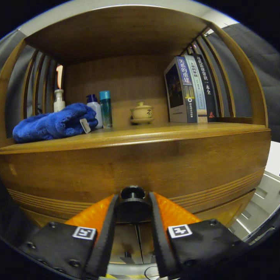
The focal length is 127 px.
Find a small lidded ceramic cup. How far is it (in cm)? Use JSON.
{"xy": [142, 112], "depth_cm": 41.5}
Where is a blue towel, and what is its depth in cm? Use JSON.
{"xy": [54, 123], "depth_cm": 18.9}
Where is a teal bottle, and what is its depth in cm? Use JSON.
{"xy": [106, 109], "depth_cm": 42.3}
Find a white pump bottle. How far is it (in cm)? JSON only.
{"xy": [59, 101], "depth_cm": 39.0}
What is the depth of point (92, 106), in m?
0.42
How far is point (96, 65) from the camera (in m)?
0.46
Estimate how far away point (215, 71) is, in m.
0.25
